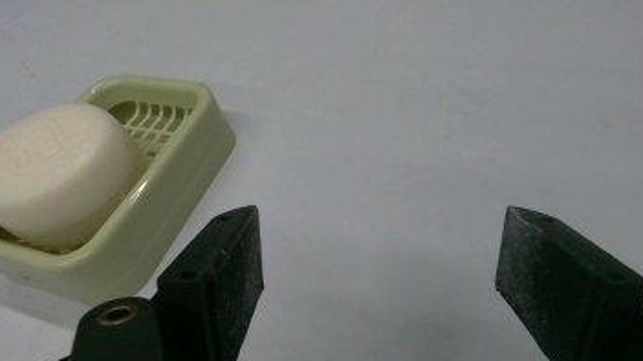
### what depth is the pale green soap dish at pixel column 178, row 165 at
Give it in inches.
Roughly 7.5 in.

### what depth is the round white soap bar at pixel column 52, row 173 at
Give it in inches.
Roughly 6.3 in.

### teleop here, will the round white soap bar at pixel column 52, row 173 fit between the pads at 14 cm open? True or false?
True.

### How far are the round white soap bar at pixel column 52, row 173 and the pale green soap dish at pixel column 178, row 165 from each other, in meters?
Roughly 0.050 m.

